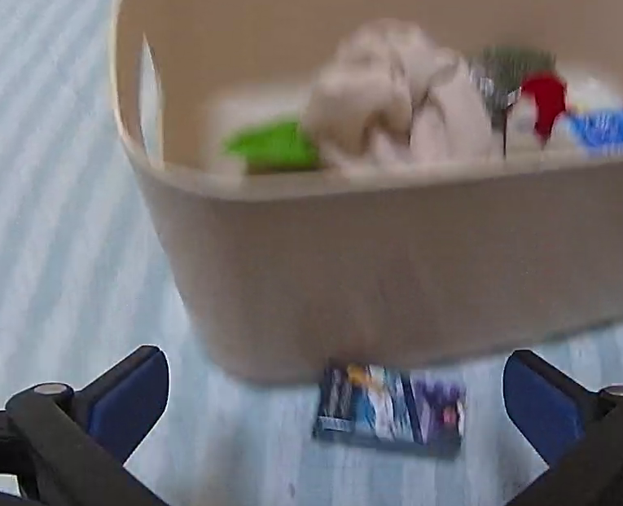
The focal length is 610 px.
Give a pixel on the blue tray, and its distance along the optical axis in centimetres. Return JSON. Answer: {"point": null, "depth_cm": null}
Locate a small dark printed box and estimate the distance from the camera (centimetres). Return JSON. Answer: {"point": [391, 409], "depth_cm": 20.0}
At which pixel can you see the beige bin, and how far away, in centimetres? Return JSON. Answer: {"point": [468, 242], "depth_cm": 16.0}
Guess how far the beige cloth is from the lens. Give it in centimetres. Return JSON. Answer: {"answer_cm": 24.2}
